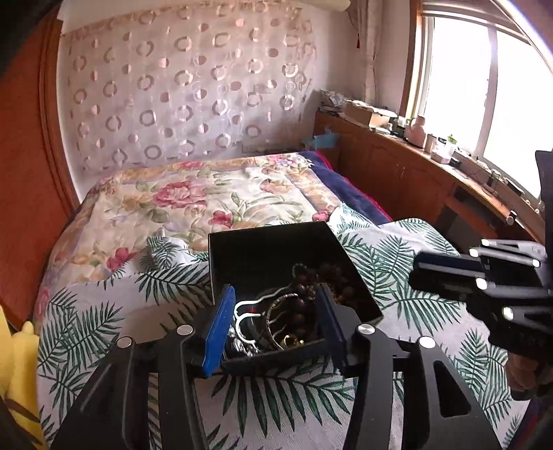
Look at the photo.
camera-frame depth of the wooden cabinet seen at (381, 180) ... 55.2 inches
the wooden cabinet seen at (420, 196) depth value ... 44.1 inches
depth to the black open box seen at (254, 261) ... 9.0 inches
